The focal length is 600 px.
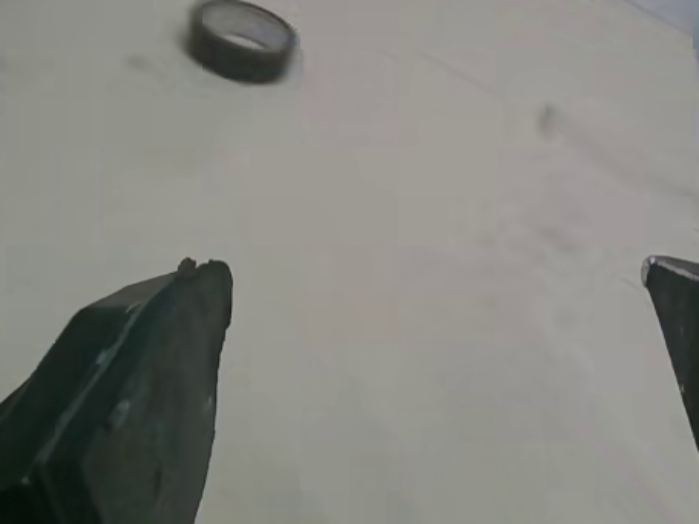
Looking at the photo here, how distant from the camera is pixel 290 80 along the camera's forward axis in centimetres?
29.9

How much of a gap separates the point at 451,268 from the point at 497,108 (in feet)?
0.505

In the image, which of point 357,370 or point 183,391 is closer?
point 183,391

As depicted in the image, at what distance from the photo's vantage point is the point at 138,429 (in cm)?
6.7

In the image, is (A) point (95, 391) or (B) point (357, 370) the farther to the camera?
(B) point (357, 370)

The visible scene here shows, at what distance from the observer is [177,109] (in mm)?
255

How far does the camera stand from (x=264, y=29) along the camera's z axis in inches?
11.87

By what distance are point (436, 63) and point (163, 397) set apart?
0.335m

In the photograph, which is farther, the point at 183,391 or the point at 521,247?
the point at 521,247

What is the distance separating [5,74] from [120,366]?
0.217m

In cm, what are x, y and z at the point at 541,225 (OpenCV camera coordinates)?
(9.3, -1.7, 28.5)

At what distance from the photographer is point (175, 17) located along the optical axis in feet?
0.998

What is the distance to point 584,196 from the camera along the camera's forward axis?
31.6 cm

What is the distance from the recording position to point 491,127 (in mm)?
335

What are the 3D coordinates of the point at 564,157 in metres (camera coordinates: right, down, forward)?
(0.126, -0.062, 0.340)

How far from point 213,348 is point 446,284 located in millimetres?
153

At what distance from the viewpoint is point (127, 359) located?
0.067 m
